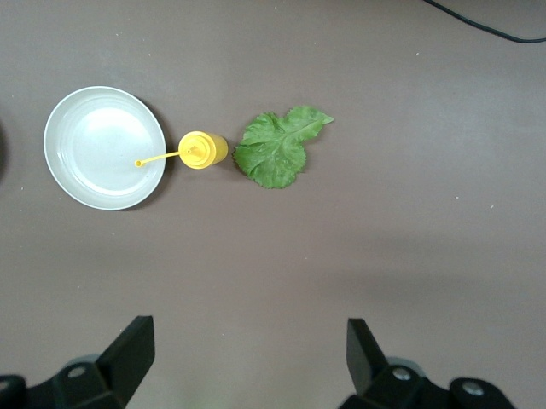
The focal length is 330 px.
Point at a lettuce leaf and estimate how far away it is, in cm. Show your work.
Pixel: (270, 153)
Opposite edges: (254, 180), (300, 106)
Size in pixels = √((300 − 254)² + (180 − 106)²) = 87 px
Physical size ≈ 14.2 cm
Distance = focal length × physical size / size in pixels = 330 × 14.2 / 87 = 53.9 cm
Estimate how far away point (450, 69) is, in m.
0.533
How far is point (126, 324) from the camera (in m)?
0.614
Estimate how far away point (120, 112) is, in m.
0.538
